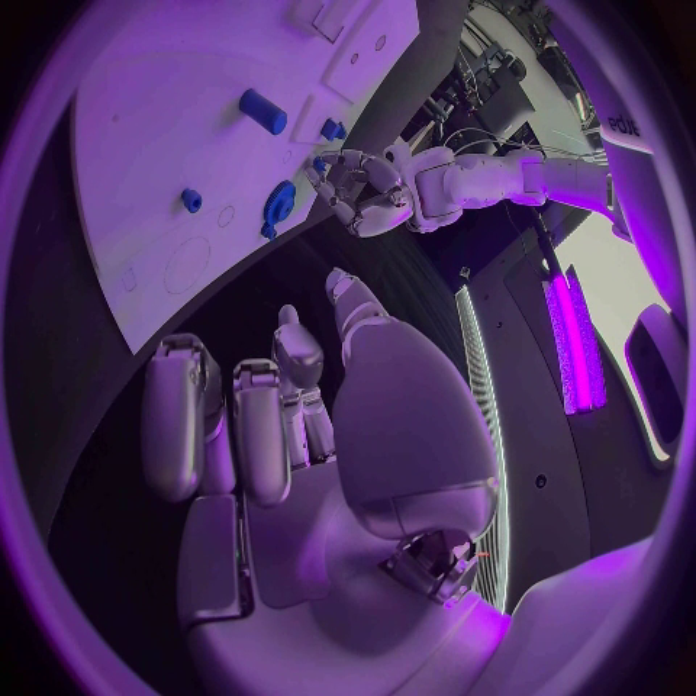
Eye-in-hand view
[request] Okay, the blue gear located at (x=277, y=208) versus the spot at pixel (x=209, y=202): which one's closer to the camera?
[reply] Checking the blue gear located at (x=277, y=208) against the spot at pixel (x=209, y=202), the one with less depth is the spot at pixel (x=209, y=202).
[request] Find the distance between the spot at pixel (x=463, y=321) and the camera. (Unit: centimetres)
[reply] In this image, the depth of the spot at pixel (x=463, y=321) is roughly 277.4 cm.
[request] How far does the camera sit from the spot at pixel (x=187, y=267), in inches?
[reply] The range from the camera to the spot at pixel (x=187, y=267) is 6.7 in.
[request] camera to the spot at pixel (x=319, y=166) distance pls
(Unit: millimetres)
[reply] Measured from the camera, the spot at pixel (x=319, y=166) is 244 mm away.
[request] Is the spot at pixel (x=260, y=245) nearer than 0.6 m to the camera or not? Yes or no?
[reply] yes
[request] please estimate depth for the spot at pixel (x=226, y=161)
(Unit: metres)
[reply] The range from the camera to the spot at pixel (x=226, y=161) is 0.128 m.
